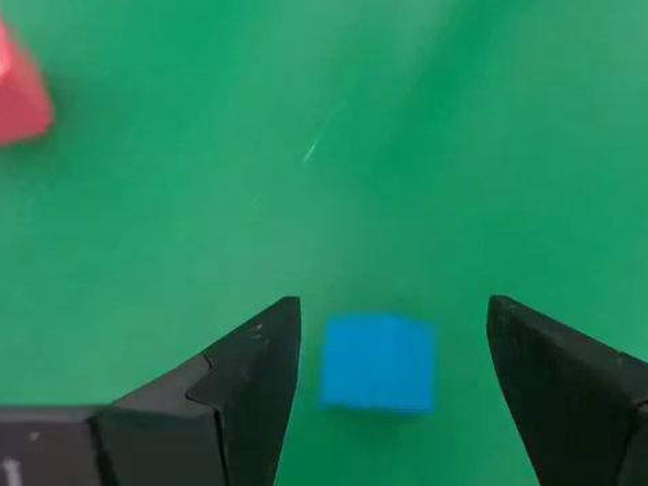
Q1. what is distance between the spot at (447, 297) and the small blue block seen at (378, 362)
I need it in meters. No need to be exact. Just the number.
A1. 0.04

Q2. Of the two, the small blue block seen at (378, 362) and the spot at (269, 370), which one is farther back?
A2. small blue block seen at (378, 362)

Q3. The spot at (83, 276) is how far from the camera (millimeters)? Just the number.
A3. 155

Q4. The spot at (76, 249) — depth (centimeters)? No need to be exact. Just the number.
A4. 16

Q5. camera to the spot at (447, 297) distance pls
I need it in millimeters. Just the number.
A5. 162

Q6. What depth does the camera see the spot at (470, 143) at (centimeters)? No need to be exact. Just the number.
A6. 19

